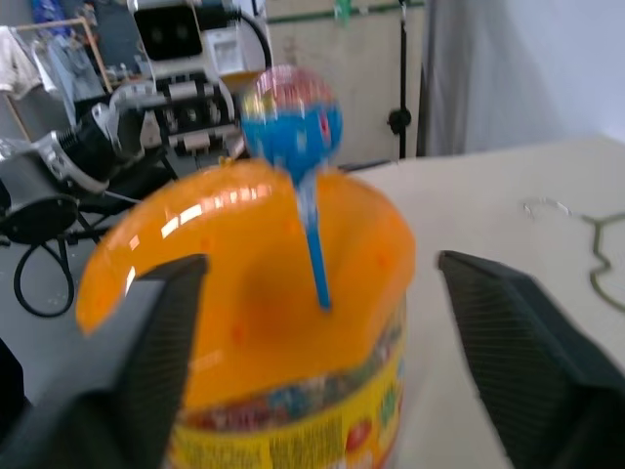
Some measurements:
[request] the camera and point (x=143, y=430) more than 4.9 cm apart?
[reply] Yes
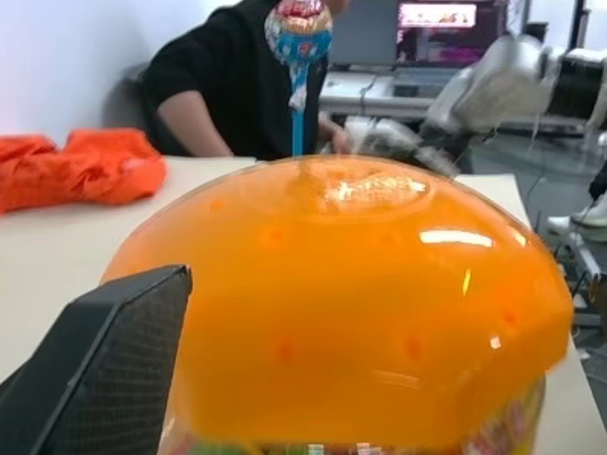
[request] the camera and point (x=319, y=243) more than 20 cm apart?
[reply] No
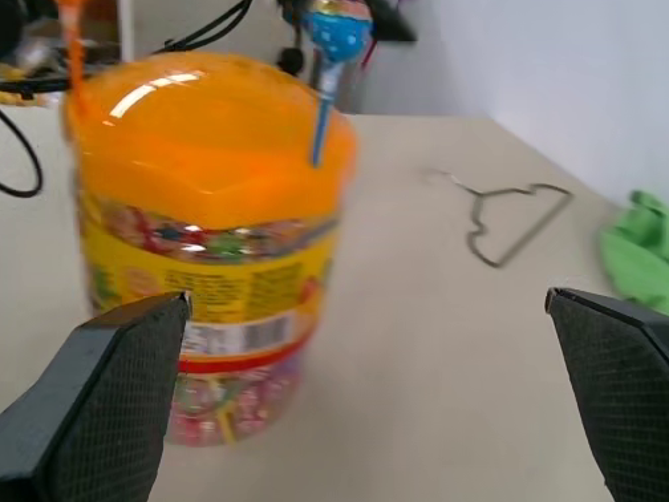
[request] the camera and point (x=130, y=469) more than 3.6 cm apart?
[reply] Yes
